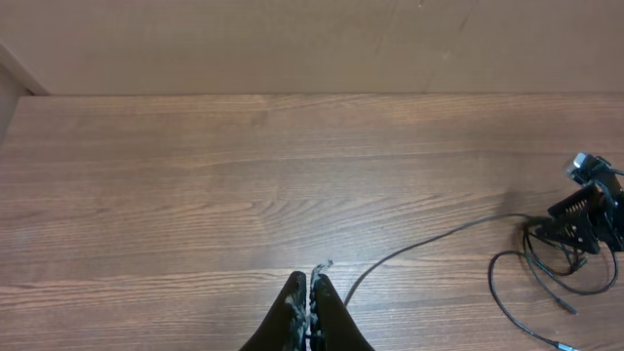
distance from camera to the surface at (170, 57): 59.5 cm
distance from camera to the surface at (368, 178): 63.7 cm
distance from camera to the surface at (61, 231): 54.3 cm
